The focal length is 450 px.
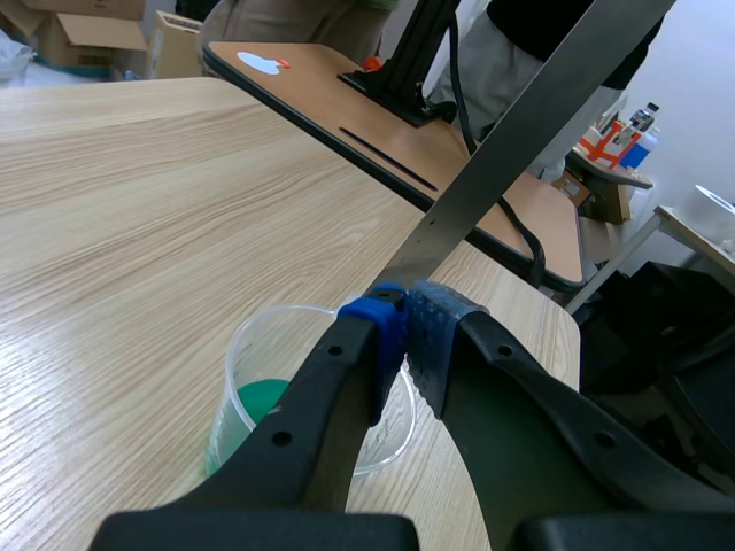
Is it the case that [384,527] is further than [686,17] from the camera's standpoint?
No

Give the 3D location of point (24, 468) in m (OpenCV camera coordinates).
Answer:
(-0.158, 0.084, 0.203)

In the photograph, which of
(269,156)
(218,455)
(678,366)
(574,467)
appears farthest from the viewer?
(678,366)

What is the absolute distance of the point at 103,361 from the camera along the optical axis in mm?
257

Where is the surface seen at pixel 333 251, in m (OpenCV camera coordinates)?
(-0.036, -0.032, 0.441)

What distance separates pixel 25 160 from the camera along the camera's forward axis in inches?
13.57

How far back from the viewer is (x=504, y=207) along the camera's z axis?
2.444 ft

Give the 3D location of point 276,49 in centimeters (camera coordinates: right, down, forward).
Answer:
(-18.1, -44.9, 85.3)

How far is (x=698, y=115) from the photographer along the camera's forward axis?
191.2 centimetres

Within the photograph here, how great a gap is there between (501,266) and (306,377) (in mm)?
535

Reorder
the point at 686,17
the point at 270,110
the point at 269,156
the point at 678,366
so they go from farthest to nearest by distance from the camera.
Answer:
1. the point at 686,17
2. the point at 678,366
3. the point at 270,110
4. the point at 269,156

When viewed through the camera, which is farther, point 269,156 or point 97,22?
point 97,22

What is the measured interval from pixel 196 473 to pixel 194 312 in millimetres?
115

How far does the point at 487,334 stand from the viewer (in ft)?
0.309

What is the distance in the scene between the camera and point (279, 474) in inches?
2.36

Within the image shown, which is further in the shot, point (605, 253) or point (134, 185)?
point (605, 253)

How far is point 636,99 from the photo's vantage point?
2.007m

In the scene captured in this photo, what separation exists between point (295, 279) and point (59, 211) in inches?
7.08

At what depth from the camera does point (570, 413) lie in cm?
7.0

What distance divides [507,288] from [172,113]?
1.428 ft

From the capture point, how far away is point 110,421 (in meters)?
0.234

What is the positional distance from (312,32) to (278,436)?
115.3cm

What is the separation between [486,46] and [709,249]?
1.053 metres
